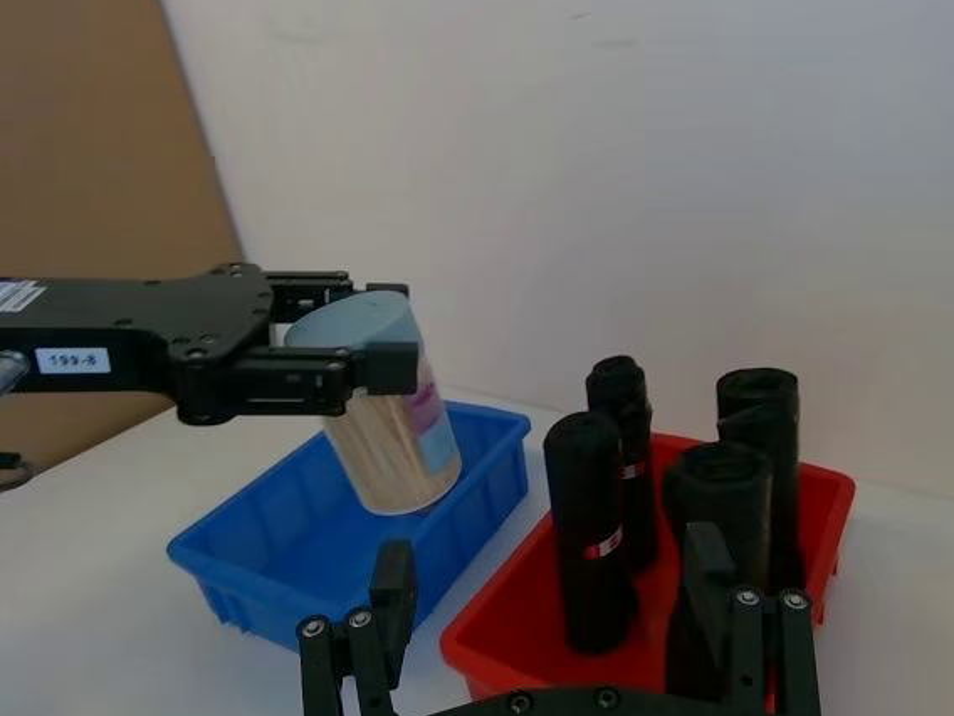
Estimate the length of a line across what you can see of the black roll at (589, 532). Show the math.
Real span ≈ 3.7 cm
Opposite edges: (556, 536), (621, 529)
Apparent span = √((621 − 556)² + (536 − 529)²) = 65 px
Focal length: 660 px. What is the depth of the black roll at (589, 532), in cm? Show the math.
Distance = focal length × real span / apparent span = 660 × 3.7 / 65 = 37.6 cm
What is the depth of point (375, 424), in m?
0.25
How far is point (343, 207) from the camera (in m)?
0.73
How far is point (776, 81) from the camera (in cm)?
44.5
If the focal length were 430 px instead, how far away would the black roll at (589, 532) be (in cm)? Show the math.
Distance = focal length × real span / apparent span = 430 × 3.7 / 65 = 24.5 cm
